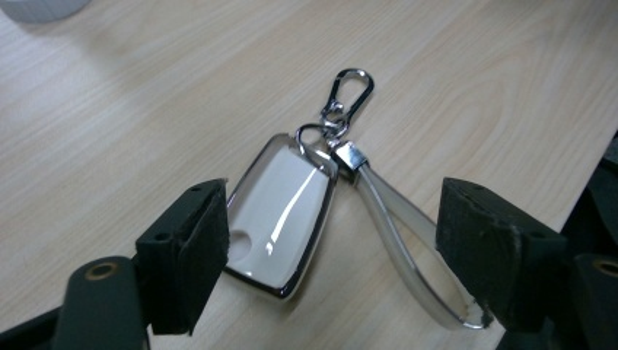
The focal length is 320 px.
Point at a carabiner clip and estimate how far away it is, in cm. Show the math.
Pixel: (333, 108)
Opposite edges: (329, 96), (356, 109)
Size in pixels = √((356 − 329)² + (109 − 96)²) = 30 px
Physical size ≈ 1.6 cm
Depth = focal length × physical size ÷ size in pixels = 320 × 1.6 ÷ 30 = 17.1 cm
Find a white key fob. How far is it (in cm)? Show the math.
Pixel: (282, 194)
Opposite edges: (244, 281), (307, 154)
Size in pixels = √((307 − 244)² + (281 − 154)²) = 142 px
Physical size ≈ 6.0 cm
Depth = focal length × physical size ÷ size in pixels = 320 × 6.0 ÷ 142 = 13.5 cm
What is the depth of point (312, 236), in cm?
12.9
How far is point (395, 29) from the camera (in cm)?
20.0
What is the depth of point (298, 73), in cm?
18.2
